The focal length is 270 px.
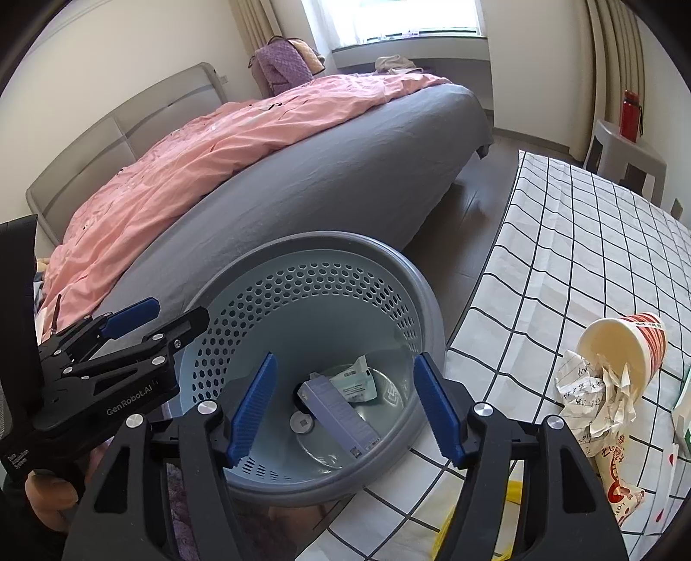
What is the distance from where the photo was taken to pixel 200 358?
0.262 m

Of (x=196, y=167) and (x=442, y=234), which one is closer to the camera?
(x=196, y=167)

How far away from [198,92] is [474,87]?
2.279 m

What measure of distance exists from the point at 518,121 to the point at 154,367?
2092mm

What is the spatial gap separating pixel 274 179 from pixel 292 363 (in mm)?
296

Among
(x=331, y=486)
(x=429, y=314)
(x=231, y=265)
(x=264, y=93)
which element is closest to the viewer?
(x=331, y=486)

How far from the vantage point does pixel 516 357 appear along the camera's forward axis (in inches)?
6.53

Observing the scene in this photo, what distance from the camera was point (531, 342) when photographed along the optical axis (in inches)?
6.68

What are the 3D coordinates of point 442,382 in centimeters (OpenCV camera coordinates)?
(3.7, 3.5, 9.2)

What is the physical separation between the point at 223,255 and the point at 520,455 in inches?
13.84

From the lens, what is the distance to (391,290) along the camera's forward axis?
26.2cm

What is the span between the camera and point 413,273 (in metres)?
0.215

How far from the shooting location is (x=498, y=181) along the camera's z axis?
1108 mm

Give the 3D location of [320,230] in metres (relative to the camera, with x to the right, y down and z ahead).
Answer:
(-0.040, -0.091, 0.400)

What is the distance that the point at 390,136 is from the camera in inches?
18.86

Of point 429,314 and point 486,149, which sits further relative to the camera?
point 486,149

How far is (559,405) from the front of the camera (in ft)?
0.439
